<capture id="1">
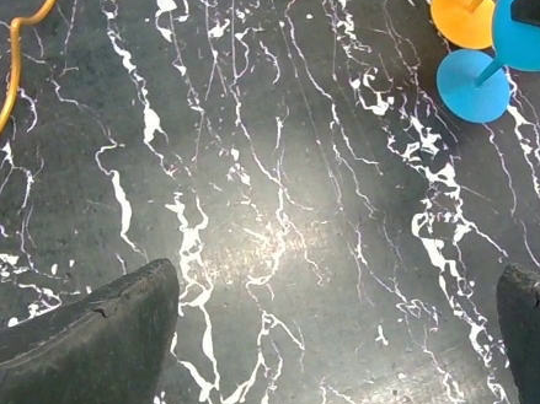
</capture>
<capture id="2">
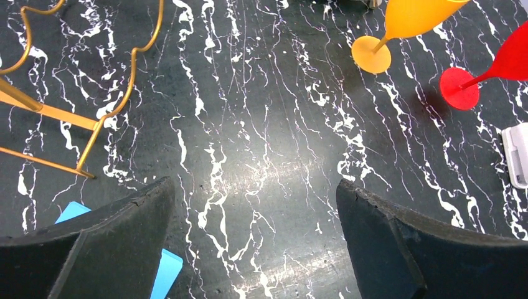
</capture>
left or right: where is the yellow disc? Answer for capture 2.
right
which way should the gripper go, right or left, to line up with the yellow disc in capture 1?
right
